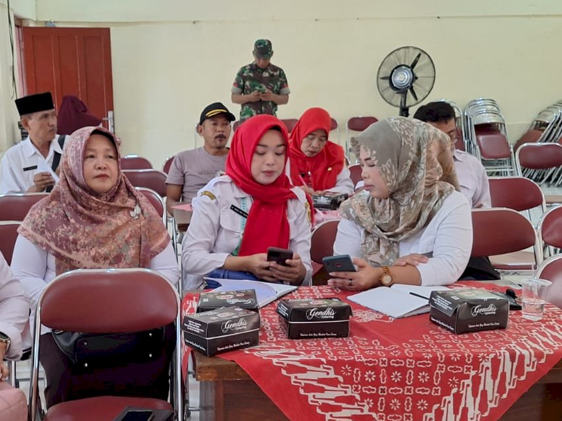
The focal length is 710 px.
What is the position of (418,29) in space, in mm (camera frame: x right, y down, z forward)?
(1593, -2126, 8959)

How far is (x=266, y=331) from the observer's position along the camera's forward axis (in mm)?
1805

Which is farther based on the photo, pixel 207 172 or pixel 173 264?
pixel 207 172

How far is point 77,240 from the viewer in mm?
2280

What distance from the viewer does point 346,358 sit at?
1653mm

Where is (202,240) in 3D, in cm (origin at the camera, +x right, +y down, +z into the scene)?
(-30, 12, 273)

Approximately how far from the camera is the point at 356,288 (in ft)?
7.17

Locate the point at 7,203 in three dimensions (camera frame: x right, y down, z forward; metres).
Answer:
(-1.29, -0.04, 3.24)

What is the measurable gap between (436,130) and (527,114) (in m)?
7.39

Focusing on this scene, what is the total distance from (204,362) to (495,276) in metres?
1.55

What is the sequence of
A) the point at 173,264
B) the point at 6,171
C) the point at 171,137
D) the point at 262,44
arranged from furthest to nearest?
the point at 171,137
the point at 262,44
the point at 6,171
the point at 173,264

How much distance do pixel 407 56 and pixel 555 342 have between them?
286 inches

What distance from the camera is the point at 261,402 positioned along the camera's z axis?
1.71 metres

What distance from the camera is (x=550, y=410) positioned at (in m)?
1.87

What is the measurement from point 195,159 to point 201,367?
2.75 meters

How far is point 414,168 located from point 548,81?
7670 mm

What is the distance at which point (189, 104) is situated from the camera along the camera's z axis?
8588 millimetres

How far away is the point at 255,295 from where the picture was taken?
1940mm

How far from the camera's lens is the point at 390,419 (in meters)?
1.71

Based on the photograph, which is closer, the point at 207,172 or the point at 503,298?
the point at 503,298

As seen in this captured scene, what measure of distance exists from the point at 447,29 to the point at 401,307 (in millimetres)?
7632

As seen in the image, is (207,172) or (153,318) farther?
(207,172)

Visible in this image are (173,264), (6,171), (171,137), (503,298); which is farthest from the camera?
(171,137)
